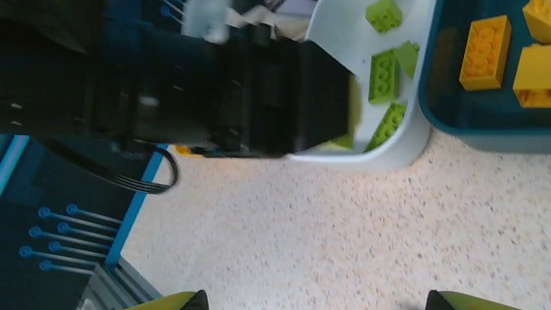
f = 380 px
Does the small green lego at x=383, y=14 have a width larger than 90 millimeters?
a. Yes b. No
b
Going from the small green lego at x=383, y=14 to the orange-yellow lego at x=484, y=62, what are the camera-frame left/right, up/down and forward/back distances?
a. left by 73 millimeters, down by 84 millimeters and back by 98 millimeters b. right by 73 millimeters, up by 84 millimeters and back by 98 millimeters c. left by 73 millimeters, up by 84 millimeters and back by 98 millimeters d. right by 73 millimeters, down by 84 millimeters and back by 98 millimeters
d
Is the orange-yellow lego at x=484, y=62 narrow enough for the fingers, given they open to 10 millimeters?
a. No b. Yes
a
